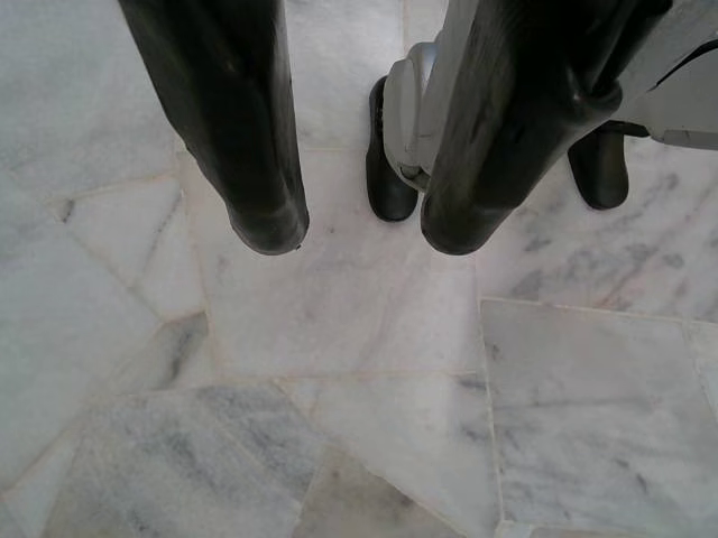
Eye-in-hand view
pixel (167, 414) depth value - 0.627 meters
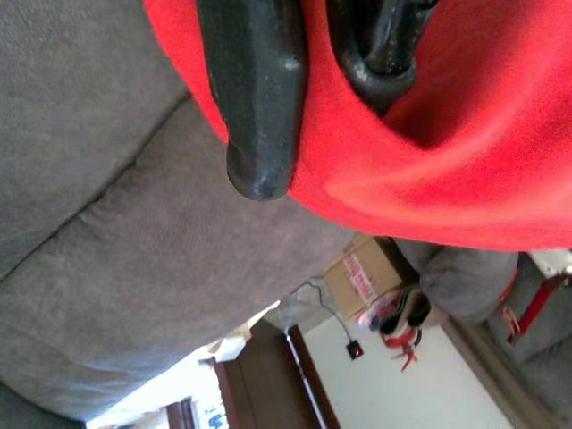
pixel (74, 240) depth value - 0.416 meters
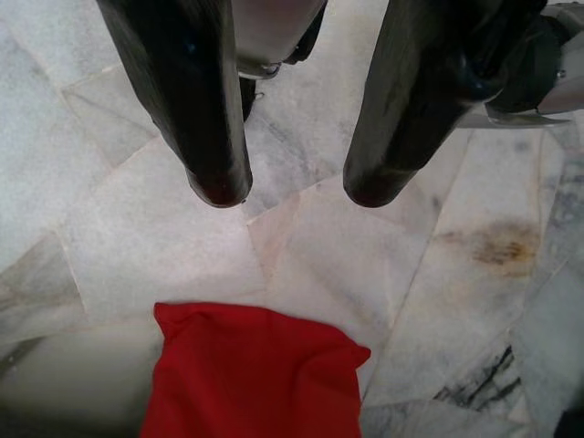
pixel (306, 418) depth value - 0.434 meters
